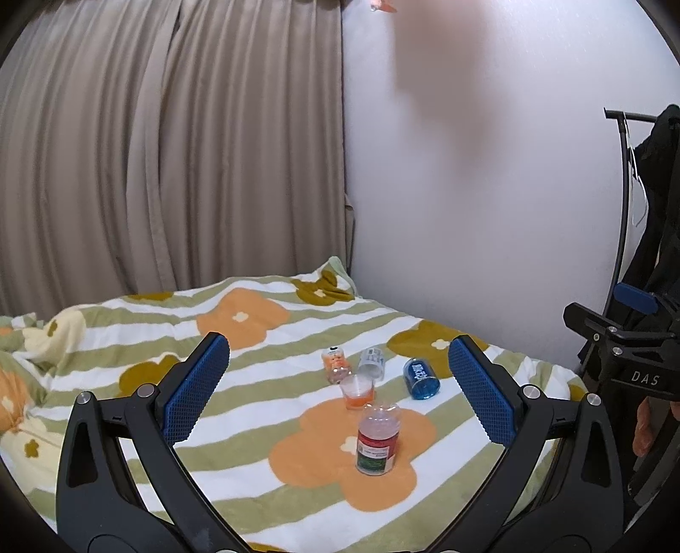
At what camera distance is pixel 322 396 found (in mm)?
548

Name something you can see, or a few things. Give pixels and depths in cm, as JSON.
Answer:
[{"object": "red-labelled cup", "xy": [377, 440], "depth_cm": 32.5}, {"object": "orange cup", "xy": [357, 391], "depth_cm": 50.6}, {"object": "blue cup", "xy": [421, 377], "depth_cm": 51.6}, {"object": "bed", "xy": [128, 323], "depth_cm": 63.7}]

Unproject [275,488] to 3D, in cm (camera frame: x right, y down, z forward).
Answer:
(-10.8, 35.6, 31.0)

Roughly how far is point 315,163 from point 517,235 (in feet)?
3.119

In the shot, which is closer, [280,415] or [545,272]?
[280,415]

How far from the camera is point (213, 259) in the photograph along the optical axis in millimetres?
1197

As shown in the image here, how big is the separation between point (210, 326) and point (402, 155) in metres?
0.964

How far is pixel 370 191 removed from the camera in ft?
3.855

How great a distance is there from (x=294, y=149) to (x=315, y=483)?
1.290m

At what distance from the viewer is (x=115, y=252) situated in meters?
0.841

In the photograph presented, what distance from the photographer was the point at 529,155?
584 millimetres

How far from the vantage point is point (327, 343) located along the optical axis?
2.469 ft

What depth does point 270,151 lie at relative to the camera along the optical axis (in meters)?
1.126

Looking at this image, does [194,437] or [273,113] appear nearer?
[194,437]

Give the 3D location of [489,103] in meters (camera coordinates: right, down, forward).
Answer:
(0.484, -0.545, 0.625)

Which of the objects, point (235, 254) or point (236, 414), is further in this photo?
point (235, 254)

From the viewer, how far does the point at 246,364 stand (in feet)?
2.092

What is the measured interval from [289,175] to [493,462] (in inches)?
52.06
